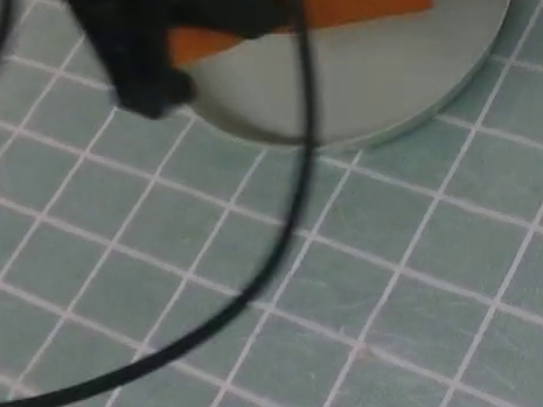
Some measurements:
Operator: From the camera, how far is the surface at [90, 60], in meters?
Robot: Approx. 0.610m.
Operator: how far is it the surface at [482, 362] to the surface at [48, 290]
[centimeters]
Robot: Approx. 22.4cm.
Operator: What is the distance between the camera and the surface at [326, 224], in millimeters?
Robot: Approx. 495mm.
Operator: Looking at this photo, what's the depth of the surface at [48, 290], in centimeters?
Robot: Approx. 53.8cm.
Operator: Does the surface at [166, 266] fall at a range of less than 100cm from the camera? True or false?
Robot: True.
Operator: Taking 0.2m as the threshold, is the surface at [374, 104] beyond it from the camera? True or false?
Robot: True.
